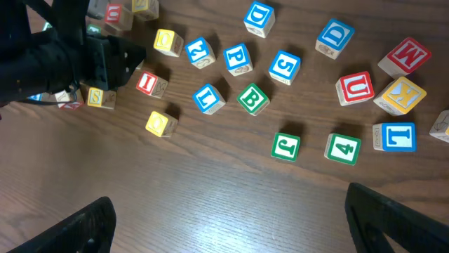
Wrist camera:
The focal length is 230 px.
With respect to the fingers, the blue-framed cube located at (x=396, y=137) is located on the right.
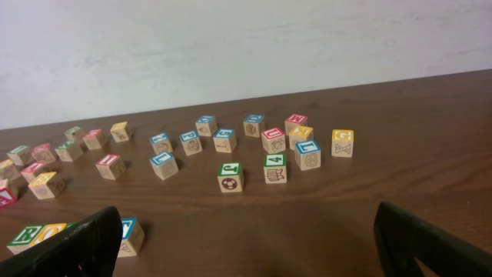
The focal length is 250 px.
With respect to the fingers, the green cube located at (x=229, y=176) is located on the left.
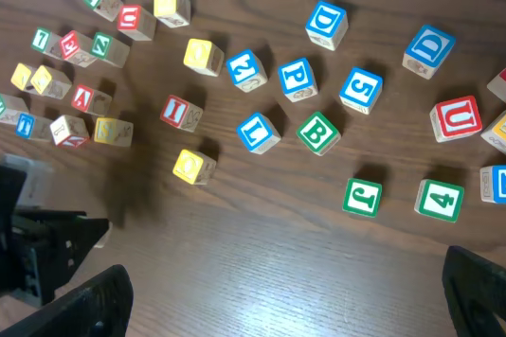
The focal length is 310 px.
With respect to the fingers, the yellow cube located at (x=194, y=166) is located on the left.
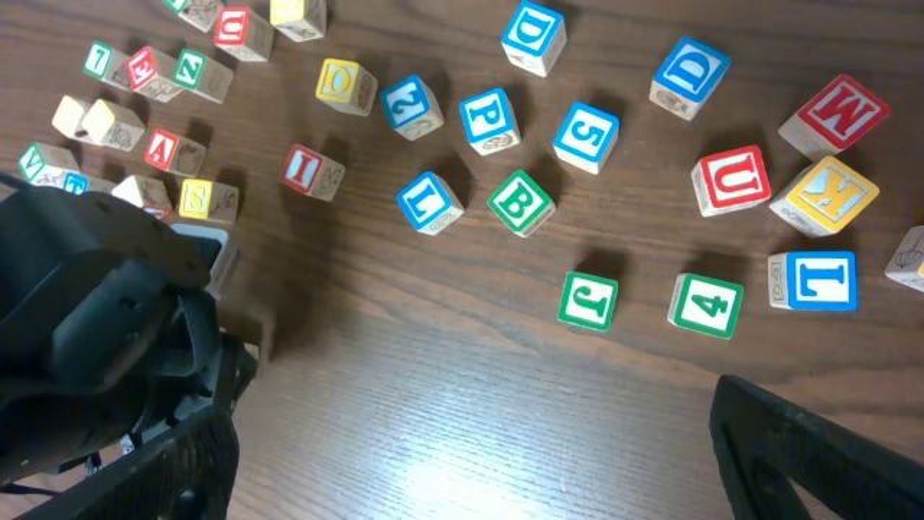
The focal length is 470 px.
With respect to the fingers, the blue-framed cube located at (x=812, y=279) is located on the right.
